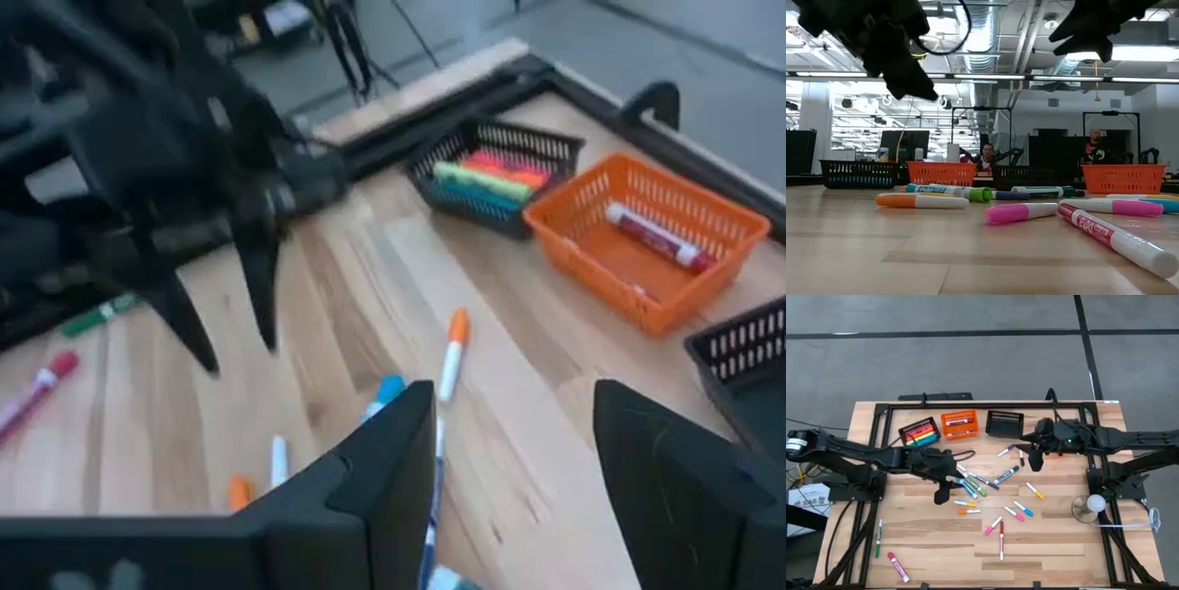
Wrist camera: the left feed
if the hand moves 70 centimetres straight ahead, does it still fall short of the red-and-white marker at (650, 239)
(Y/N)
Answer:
N
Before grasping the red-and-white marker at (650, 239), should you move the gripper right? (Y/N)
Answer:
Y
